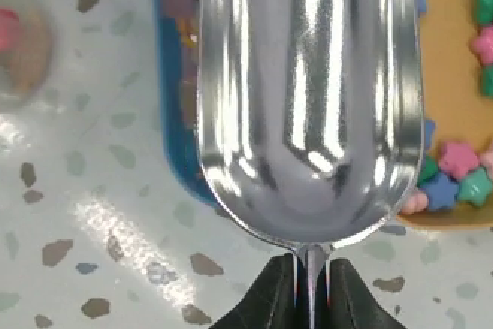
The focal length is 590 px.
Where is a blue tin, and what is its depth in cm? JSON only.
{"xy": [175, 12], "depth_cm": 31.5}
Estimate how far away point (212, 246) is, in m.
0.35
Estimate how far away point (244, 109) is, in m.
0.12
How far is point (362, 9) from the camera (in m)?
0.12
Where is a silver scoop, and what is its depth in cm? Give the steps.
Pixel: (307, 57)
Edges: (200, 162), (419, 162)
Size in the image = 419 − 200 = 219 px
Physical size ≈ 4.7 cm
Depth = focal length × physical size ÷ size in the image = 590 × 4.7 ÷ 219 = 12.7 cm
